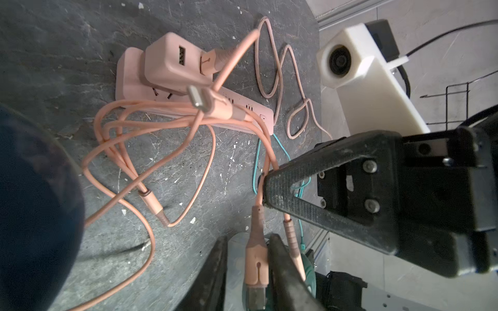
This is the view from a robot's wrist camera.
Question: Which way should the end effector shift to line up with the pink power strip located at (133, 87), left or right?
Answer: Left.

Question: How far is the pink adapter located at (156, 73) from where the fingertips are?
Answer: Approx. 0.124 m.

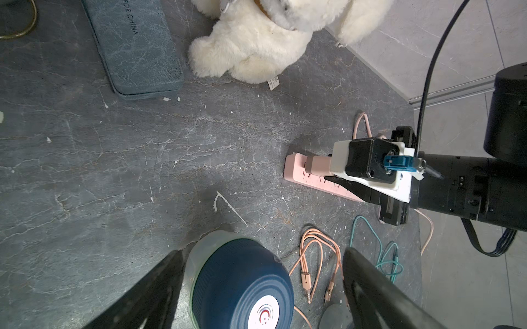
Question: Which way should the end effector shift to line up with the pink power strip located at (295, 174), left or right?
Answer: Right.

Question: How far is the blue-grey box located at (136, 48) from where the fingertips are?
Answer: Approx. 0.216 m.

